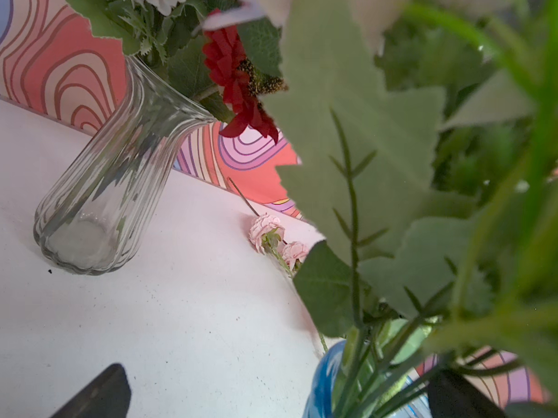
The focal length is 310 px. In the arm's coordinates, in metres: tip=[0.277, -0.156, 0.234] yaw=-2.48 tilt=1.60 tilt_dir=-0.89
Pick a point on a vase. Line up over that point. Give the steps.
Vase: at (95, 209)
Going straight down, the gripper lands: below the picture
Gap right in the picture ≈ -0.106 m
Gap up in the picture ≈ 0.202 m
Picture right, in the arm's axes = (cos(yaw), sin(yaw)) = (cos(-2.48), sin(-2.48)) = (-0.789, -0.614)
Picture up, in the arm's axes = (-sin(yaw), cos(yaw)) = (0.614, -0.789)
Move = gap right * picture right + gap up * picture up = -0.106 * (-0.789, -0.614) + 0.202 * (0.614, -0.789) = (0.208, -0.094) m
New position = tip + move = (0.277, -0.156) + (0.208, -0.094) = (0.485, -0.250) m
Distance to move = sqrt(0.208^2 + (-0.094)^2) = 0.228 m
Lined up before the move (within 0.02 m)? 0.228 >= 0.02, so no
